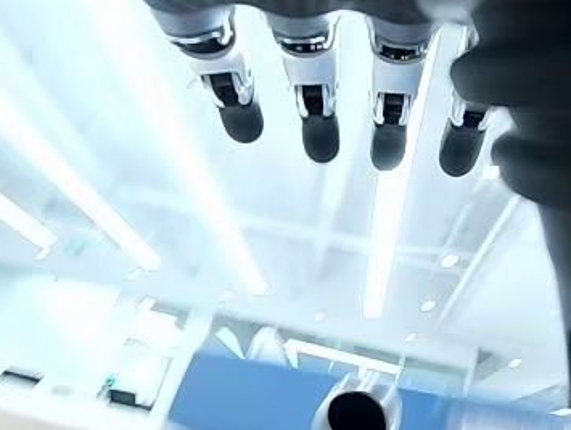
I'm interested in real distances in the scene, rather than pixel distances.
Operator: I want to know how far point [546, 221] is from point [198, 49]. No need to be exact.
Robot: about 8 centimetres
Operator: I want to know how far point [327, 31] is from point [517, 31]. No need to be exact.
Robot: about 8 centimetres
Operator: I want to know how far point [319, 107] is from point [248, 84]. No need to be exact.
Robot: about 3 centimetres
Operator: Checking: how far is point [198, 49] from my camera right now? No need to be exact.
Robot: about 11 centimetres
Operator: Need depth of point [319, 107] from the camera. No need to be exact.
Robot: about 17 centimetres
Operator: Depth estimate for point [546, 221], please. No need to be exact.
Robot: about 6 centimetres
